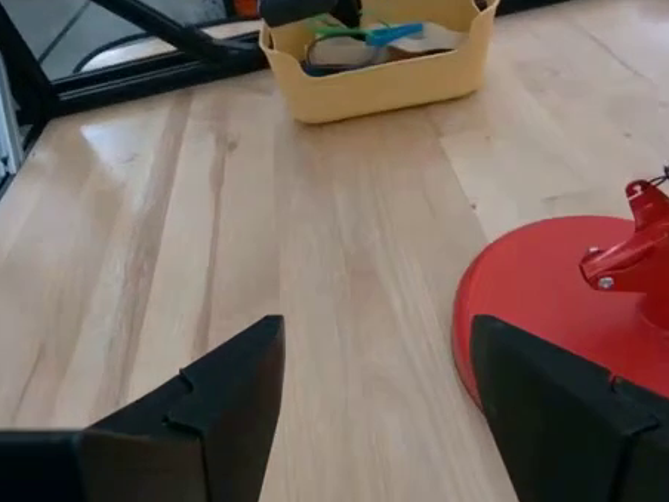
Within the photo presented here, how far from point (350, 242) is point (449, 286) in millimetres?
77

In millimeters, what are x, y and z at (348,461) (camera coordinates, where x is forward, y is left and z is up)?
(231, -7, -101)

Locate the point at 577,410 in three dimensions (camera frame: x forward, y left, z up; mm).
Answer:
(67, -34, -22)

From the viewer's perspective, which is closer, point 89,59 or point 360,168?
point 360,168

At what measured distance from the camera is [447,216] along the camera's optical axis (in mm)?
335

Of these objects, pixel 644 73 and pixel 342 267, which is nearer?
pixel 342 267

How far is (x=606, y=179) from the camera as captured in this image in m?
0.33

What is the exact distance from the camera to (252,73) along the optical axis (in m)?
0.56

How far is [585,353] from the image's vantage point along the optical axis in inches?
8.64

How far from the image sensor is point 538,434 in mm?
78

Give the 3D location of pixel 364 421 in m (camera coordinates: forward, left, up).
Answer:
(0.243, -0.015, -0.086)

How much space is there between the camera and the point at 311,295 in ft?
1.01

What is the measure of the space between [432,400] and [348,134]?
0.26m

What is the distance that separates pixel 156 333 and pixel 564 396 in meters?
0.28

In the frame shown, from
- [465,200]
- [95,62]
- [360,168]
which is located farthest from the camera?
[95,62]

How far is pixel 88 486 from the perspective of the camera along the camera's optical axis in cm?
3.6

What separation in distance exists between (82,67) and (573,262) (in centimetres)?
63.6

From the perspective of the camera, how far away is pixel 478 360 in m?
0.10

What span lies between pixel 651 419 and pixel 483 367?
1.54 inches

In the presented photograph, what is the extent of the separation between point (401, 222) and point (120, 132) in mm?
344

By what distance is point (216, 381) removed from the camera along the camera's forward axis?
0.238ft

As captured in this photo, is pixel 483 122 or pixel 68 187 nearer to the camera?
pixel 483 122

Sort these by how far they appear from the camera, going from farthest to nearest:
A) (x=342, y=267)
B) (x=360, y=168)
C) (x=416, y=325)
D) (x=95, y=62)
(x=95, y=62) > (x=360, y=168) > (x=342, y=267) > (x=416, y=325)
